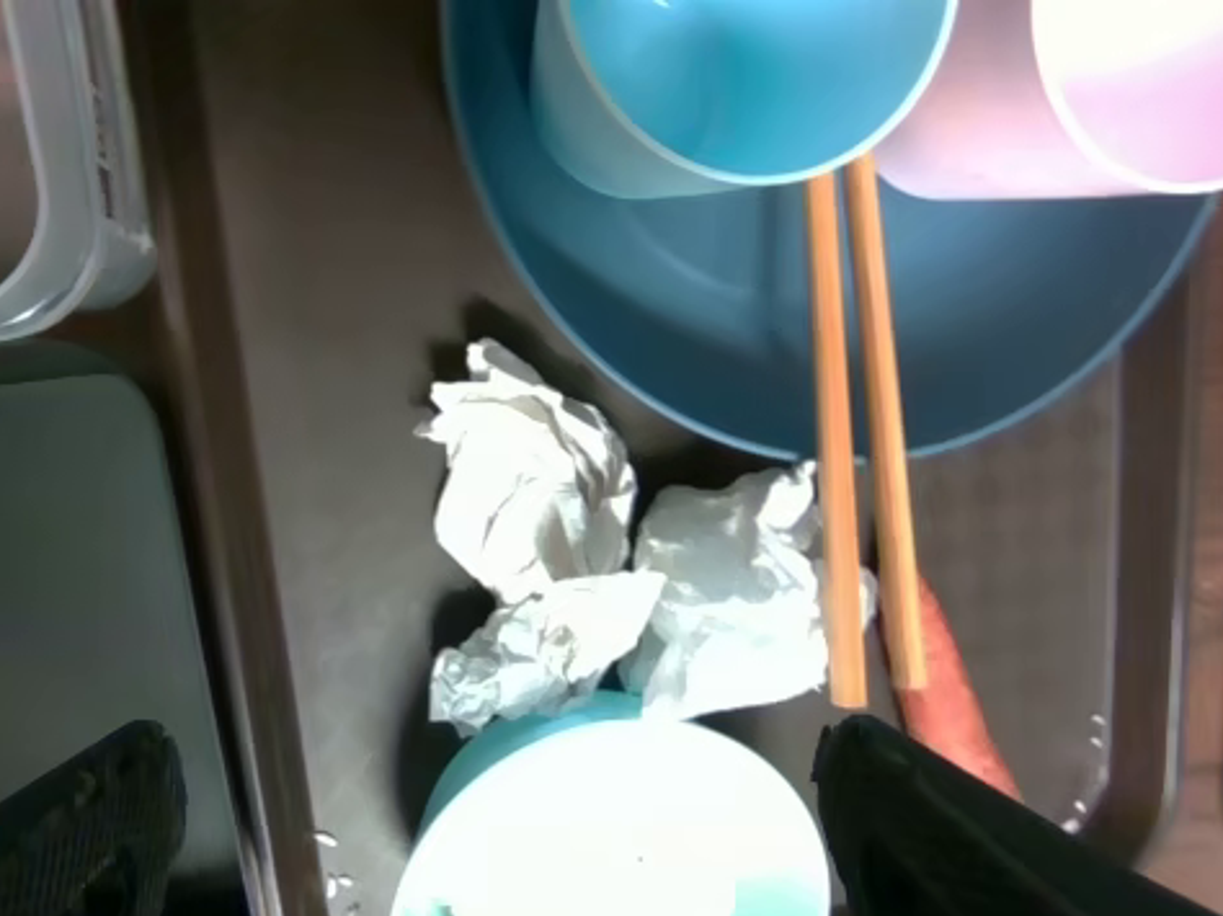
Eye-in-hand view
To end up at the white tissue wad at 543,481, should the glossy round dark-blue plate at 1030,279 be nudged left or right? left
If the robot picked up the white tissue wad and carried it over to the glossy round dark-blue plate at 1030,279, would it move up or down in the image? up
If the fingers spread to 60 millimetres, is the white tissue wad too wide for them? nope
